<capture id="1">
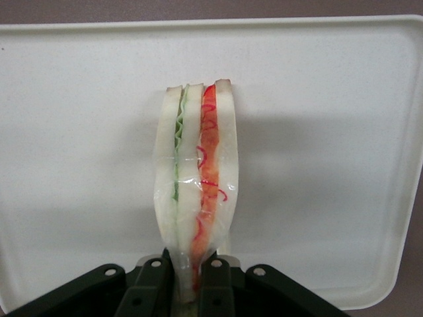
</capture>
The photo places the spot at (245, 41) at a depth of 19 cm.
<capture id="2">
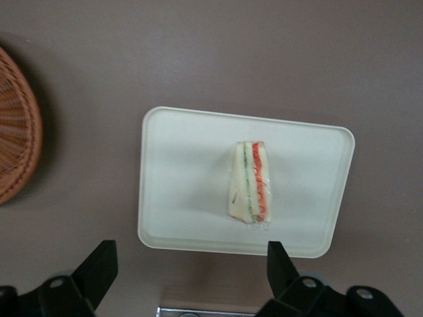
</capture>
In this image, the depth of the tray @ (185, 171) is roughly 47 cm.
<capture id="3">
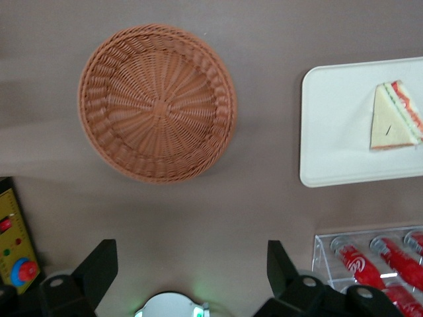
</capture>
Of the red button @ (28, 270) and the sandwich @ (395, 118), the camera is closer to the sandwich.
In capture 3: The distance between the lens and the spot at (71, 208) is 59 cm.
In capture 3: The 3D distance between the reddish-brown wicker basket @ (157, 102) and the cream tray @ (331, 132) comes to 38 cm.
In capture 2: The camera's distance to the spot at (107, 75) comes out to 42 cm.
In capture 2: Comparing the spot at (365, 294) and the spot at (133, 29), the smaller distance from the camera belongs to the spot at (365, 294).
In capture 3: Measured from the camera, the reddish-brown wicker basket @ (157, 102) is 51 cm away.
